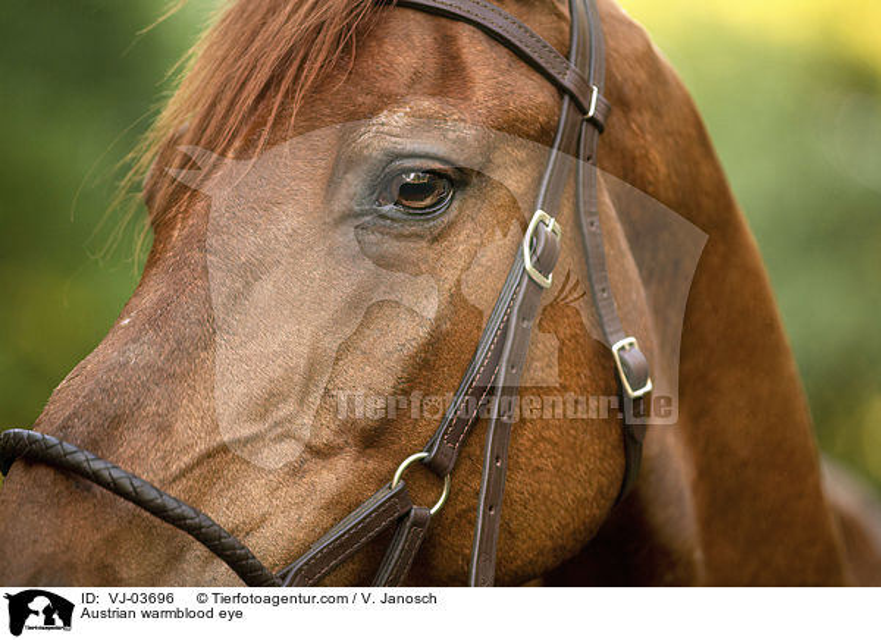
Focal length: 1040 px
[request] What would the metal buckle located at [527, 247] measure tip to tip?
[reply] It comes to about 4 cm.
